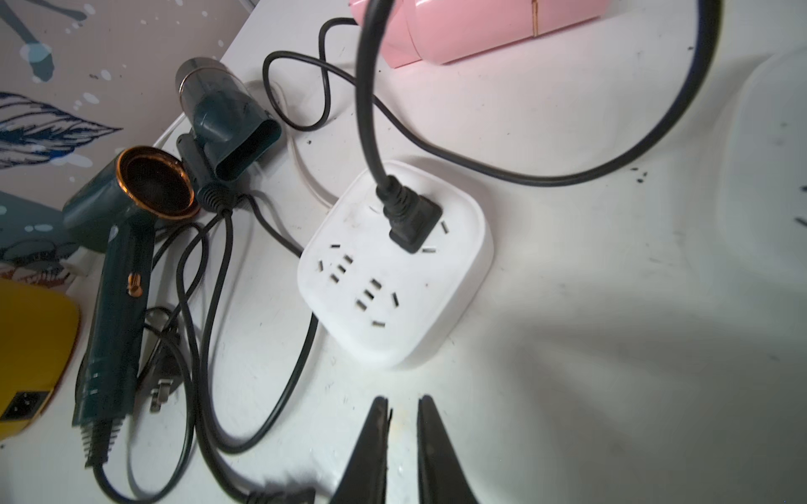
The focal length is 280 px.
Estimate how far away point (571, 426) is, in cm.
11.8
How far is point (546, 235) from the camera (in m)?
0.149
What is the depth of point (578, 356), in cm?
12.5
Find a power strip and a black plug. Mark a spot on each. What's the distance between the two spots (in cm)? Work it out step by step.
Power strip: at (388, 298), depth ≈ 14.1 cm
Black plug: at (413, 214), depth ≈ 13.0 cm
Offset in the image plane ≈ 4.0 cm
Depth offset = 14.1 - 13.0 = 1.1 cm
Total distance = √(offset in the image plane² + depth offset²) = √(4.0² + 1.1²) = 4.1 cm
